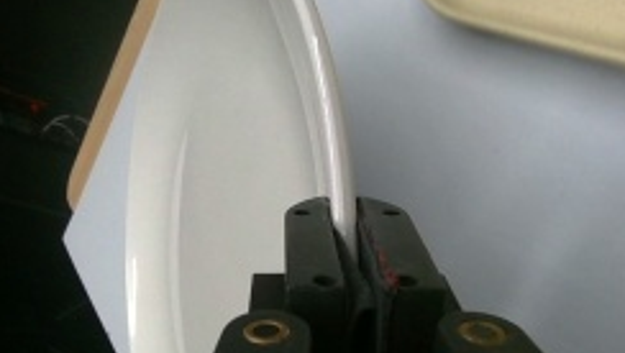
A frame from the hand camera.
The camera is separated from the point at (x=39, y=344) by 1.220 m.
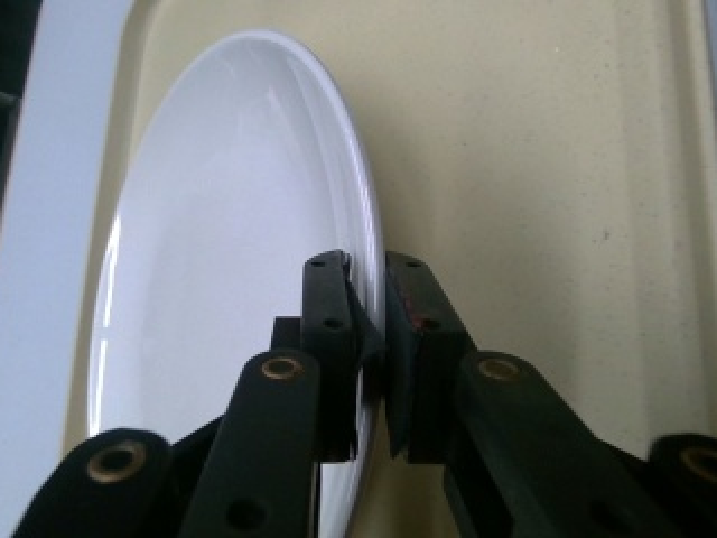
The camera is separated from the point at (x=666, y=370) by 0.114 m.
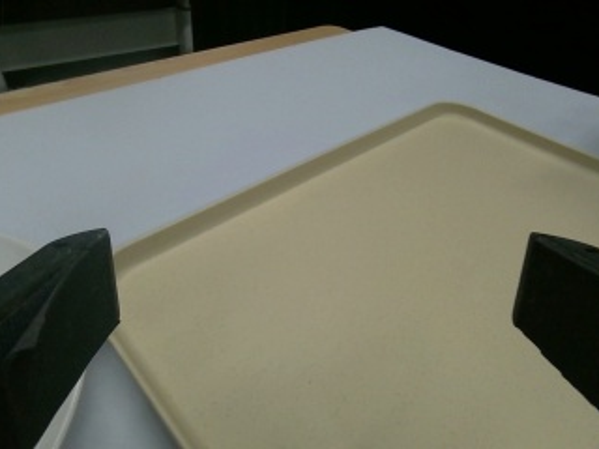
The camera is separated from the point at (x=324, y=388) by 0.220 m.
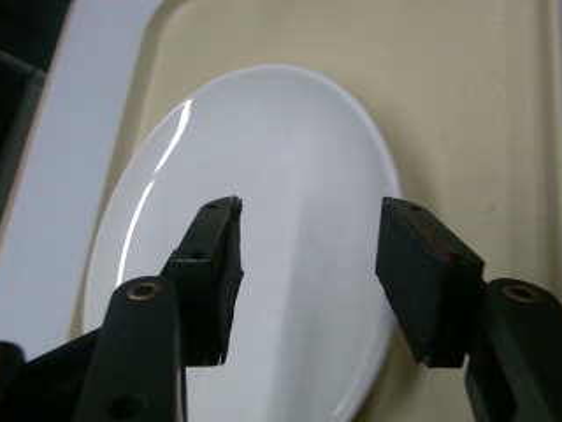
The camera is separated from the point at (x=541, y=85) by 0.142 m.
